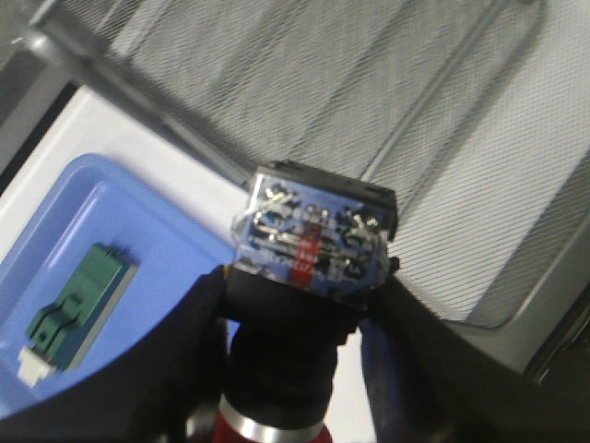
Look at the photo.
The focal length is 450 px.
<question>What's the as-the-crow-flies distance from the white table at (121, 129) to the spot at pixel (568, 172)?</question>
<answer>About 0.448 metres, straight-line.</answer>
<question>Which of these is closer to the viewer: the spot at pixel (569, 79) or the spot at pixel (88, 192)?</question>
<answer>The spot at pixel (569, 79) is closer to the camera.</answer>
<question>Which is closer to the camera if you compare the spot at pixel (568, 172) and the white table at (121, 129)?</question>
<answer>Closer: the spot at pixel (568, 172)</answer>
